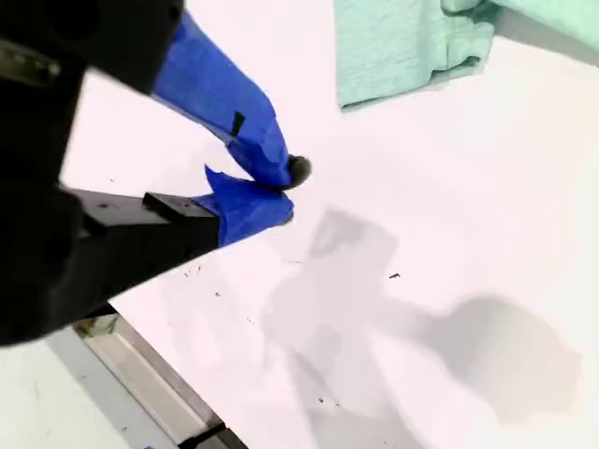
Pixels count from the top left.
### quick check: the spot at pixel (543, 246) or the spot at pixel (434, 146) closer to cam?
the spot at pixel (543, 246)

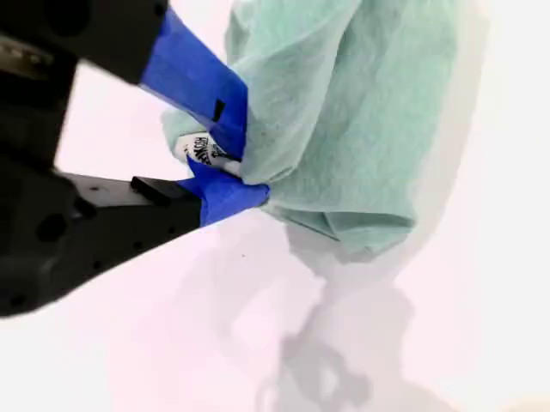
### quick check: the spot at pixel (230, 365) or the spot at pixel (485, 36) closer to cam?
the spot at pixel (485, 36)

